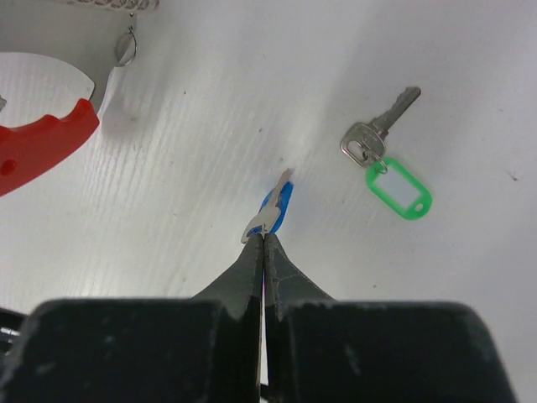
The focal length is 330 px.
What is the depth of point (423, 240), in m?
0.21
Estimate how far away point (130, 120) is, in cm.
17.8
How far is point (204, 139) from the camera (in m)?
0.18
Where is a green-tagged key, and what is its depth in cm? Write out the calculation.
Position in the image: (388, 180)
Edge pixels: (386, 203), (411, 175)
Size in pixels = √((411 - 386)² + (203 - 175)²) = 38 px
Real size ≈ 2.2 cm
Distance from the camera = focal length × real size / size in pixels = 330 × 2.2 / 38 = 19.1 cm
